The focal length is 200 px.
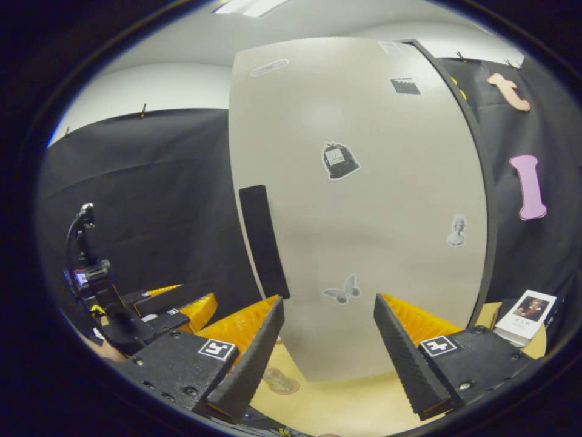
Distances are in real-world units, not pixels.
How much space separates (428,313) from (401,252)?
0.463 feet

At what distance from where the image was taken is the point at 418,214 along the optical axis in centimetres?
21.0

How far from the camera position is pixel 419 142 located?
20.1 centimetres

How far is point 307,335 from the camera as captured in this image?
0.803 feet

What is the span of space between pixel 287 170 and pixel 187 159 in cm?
83.3

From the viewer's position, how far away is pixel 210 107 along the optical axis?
92.7 centimetres

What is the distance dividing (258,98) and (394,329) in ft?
1.06

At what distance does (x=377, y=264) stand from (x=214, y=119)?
1.11m

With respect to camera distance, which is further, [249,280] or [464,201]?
[249,280]

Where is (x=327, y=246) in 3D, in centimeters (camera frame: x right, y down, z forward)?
(4.4, 3.9, 23.1)

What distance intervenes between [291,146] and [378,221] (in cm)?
15.1

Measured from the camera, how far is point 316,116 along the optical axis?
0.22m

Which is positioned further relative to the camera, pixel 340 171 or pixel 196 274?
pixel 196 274

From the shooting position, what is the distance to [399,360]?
0.07 m

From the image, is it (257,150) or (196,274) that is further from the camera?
(196,274)

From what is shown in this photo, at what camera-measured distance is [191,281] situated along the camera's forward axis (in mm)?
787

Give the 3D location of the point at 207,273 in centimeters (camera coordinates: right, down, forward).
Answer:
(-38.5, 27.2, 79.6)

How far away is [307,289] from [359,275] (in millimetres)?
70

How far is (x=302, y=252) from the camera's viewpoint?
0.773ft

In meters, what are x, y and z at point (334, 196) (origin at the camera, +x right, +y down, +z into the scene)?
(0.051, -0.029, 0.225)

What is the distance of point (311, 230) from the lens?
0.23m
